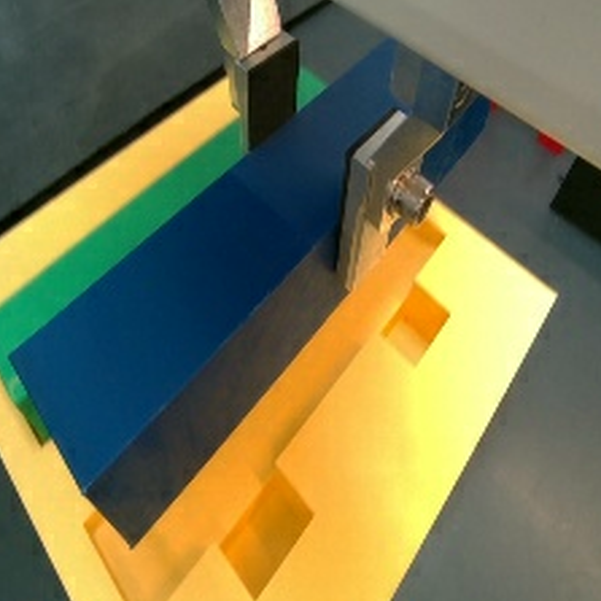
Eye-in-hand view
Camera-to-board at (x=459, y=464) range (inches)? No need to be exact. Answer: Somewhere near 7 inches.
Judging from the image, how far is point (x=354, y=257) from the board at (x=459, y=464) (inches)? No need to be exact. Answer: About 4 inches, straight-line.
what depth is point (x=354, y=257) at
I need it in inches. No need to be exact. Answer: Somewhere near 5 inches.
When you look at this photo, can you tell me which of the two, point (x=543, y=141) or point (x=246, y=195), is positioned farther away from the camera that took it? Answer: Point (x=543, y=141) is more distant.
How far away does point (x=481, y=373) sit from the point where this was shot (inches)? No need to be exact. Answer: Somewhere near 8 inches.
What's the distance from my viewpoint to point (x=173, y=276) (inches)? No need to be exact. Answer: Approximately 4 inches.
i need the depth for point (x=6, y=68)
I need it in inches. No need to be exact. Answer: About 11 inches from the camera.
